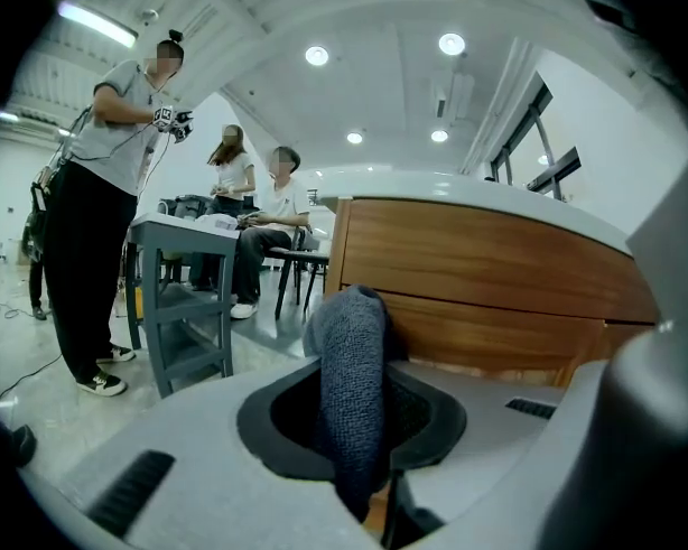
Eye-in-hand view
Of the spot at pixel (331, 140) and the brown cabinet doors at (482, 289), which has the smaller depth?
the brown cabinet doors at (482, 289)
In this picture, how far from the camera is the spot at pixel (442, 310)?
11.2 centimetres
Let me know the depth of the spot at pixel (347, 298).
9.5 centimetres
